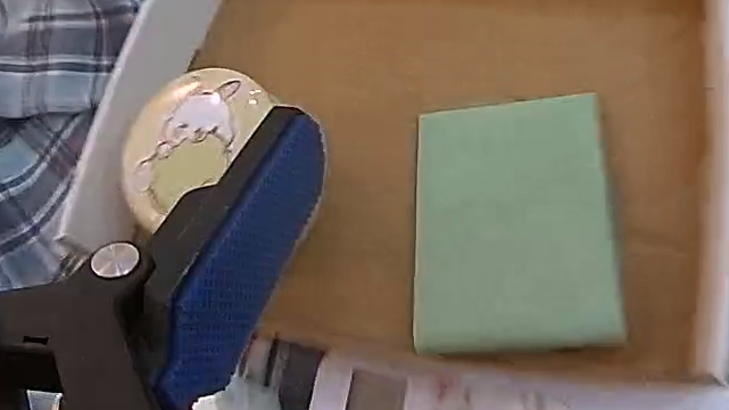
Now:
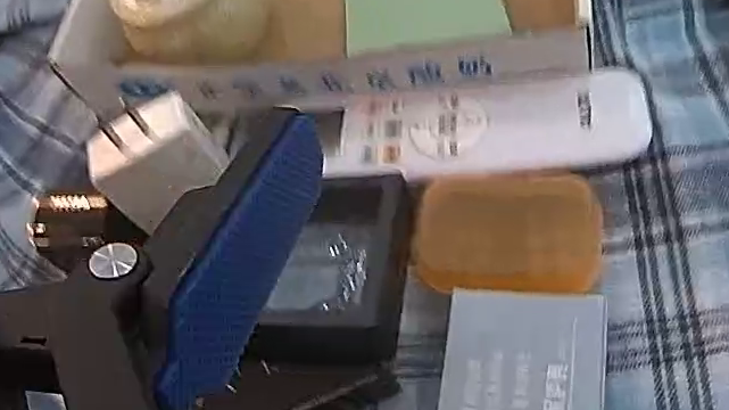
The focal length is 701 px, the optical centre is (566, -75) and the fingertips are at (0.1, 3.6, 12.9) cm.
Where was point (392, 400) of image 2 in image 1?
out of view
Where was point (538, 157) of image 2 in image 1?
out of view
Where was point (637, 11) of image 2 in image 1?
out of view
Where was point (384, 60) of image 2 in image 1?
[461, 359]
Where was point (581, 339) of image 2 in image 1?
out of view
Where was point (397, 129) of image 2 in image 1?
out of view
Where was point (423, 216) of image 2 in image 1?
out of view
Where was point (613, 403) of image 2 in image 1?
out of view
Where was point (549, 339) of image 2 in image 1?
out of view
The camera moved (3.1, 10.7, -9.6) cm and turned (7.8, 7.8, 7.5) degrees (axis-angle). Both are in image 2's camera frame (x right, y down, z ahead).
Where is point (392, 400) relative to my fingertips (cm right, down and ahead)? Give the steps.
Match in image 1: out of view, so can't triangulate
Depth by eye ≈ 17.7 cm
Right of the camera ≈ -5.4 cm
Down from the camera ≈ 14.8 cm
From the fingertips = (right, down, depth) − fingertips = (-5.4, 14.8, 17.7) − (0.1, 3.6, 12.9) = (-5.5, 11.2, 4.8) cm
If I closed now, would that point be between the fingertips? no
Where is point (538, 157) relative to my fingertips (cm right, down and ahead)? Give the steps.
Match in image 1: out of view, so can't triangulate
Depth by eye ≈ 23.1 cm
Right of the camera ≈ -1.0 cm
Down from the camera ≈ 7.9 cm
From the fingertips = (right, down, depth) − fingertips = (-1.0, 7.9, 23.1) − (0.1, 3.6, 12.9) = (-1.1, 4.3, 10.2) cm
If I closed now, would that point be between the fingertips? no
